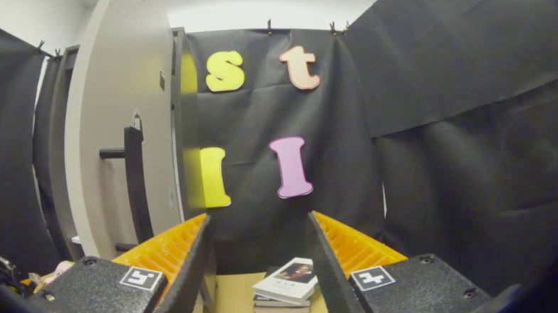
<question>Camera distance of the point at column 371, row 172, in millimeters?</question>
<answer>Roughly 936 mm from the viewpoint.</answer>
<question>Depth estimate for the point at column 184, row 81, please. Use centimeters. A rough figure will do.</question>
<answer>The camera is 49 cm from the point at column 184, row 81.</answer>
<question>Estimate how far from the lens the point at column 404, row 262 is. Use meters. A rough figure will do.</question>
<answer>It's 0.08 m away.</answer>
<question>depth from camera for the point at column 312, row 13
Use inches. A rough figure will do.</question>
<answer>Depth: 44 in.</answer>
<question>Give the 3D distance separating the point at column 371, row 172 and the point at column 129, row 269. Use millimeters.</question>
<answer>I'd say 983 mm.</answer>
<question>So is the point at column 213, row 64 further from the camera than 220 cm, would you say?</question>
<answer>no</answer>
